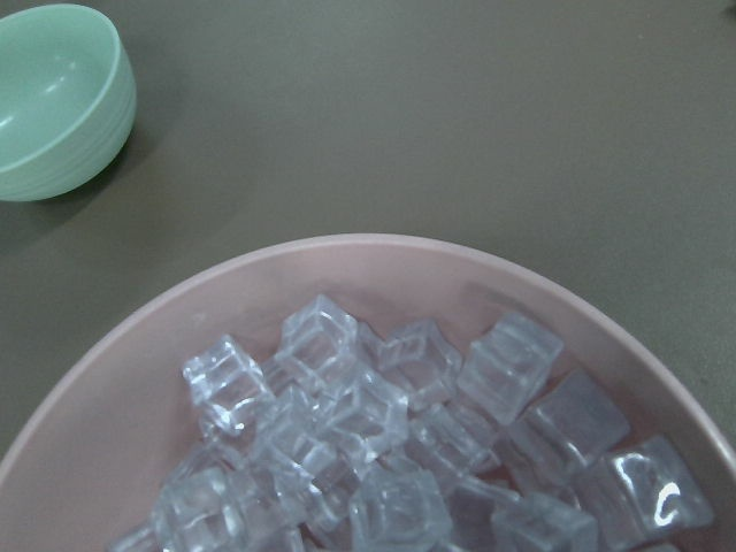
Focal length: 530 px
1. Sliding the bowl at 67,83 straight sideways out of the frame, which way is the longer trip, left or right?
right
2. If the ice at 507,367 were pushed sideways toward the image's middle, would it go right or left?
left
